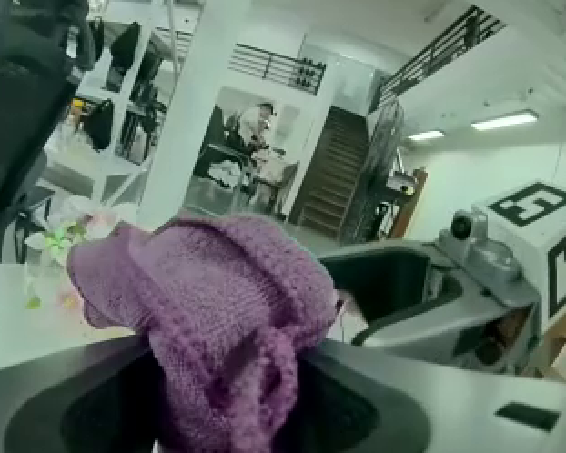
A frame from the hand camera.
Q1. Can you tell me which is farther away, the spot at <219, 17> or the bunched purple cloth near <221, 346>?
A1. The spot at <219, 17>.

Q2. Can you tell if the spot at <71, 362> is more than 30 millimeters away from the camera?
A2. Yes.

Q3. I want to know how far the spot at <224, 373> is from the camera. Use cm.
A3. 8.5 centimeters.

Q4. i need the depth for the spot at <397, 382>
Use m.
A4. 0.081 meters.

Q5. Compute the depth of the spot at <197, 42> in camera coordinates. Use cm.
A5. 149.1 centimeters.

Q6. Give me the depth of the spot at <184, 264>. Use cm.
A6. 9.4 centimeters.

